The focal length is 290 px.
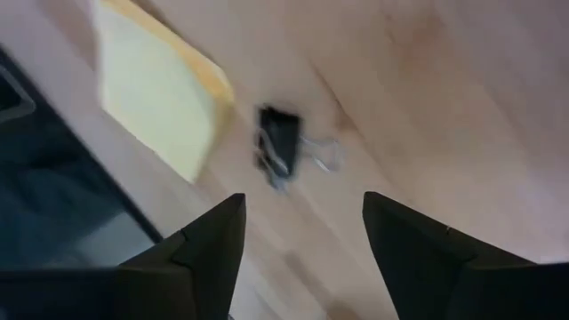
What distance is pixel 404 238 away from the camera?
7.9 cm

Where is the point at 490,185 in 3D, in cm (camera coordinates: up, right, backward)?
(-1.0, 7.9, -10.9)

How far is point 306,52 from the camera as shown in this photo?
117mm

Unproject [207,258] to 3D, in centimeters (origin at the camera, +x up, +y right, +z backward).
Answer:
(-2.2, -1.7, -6.4)

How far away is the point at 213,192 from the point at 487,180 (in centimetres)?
14.1

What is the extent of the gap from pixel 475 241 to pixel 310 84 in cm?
8.2

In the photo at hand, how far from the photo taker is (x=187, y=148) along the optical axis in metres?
0.162

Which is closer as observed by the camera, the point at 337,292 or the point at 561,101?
the point at 561,101

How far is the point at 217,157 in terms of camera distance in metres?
0.165

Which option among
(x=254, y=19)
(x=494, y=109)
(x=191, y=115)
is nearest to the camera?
(x=494, y=109)

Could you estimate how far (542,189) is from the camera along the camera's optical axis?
103mm

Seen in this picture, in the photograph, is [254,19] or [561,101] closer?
[561,101]

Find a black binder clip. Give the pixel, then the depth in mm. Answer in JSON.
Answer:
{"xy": [284, 146], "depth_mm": 133}

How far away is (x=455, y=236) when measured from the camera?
0.072 metres

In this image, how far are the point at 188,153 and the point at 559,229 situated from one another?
169 millimetres

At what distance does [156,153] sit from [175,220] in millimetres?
60

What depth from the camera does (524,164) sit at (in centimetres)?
10.1

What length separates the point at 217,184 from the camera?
0.176 meters
